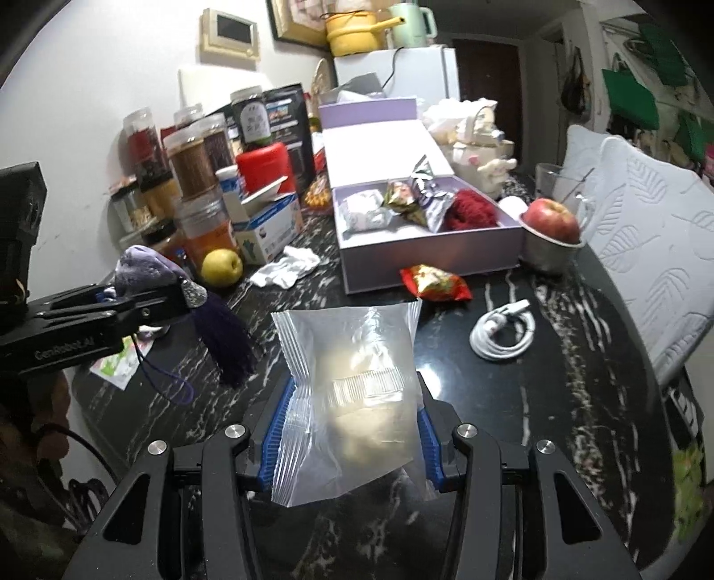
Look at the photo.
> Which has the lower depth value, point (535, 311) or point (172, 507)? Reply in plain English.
Point (172, 507), I think.
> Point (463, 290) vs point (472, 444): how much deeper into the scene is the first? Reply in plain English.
Roughly 0.190 meters.
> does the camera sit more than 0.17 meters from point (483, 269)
yep
